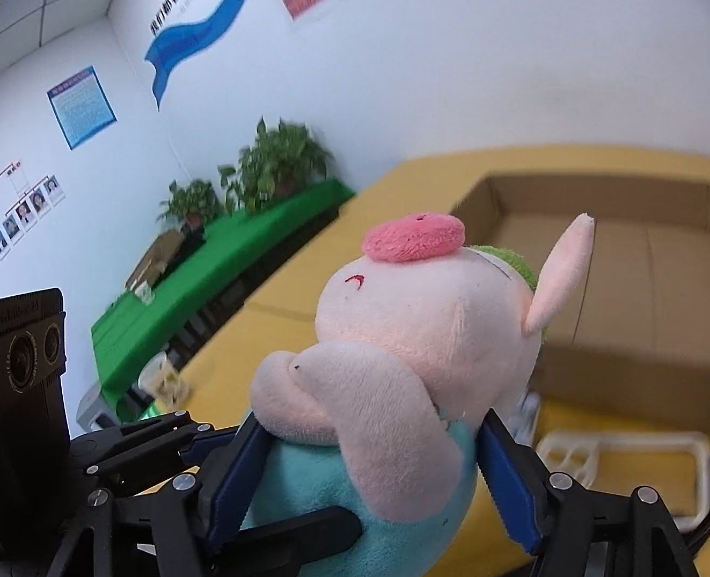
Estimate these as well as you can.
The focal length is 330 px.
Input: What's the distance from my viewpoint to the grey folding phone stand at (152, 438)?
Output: not in this picture
Input: Find the depth of the spot at (328, 146).
Output: ~127.9 cm
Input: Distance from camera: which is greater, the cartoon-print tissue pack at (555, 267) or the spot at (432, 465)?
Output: no cartoon-print tissue pack in view
